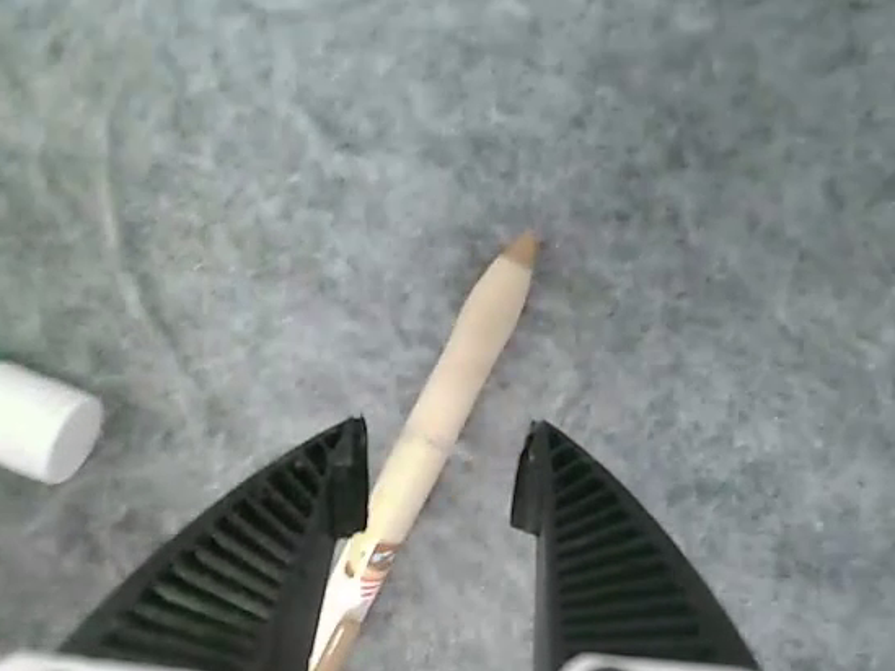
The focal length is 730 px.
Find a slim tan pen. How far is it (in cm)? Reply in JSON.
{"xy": [489, 313], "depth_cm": 15.3}
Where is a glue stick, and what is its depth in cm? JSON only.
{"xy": [15, 419], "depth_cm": 15.7}
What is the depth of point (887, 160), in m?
0.140
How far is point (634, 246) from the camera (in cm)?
14.9
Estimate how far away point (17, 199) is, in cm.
16.5
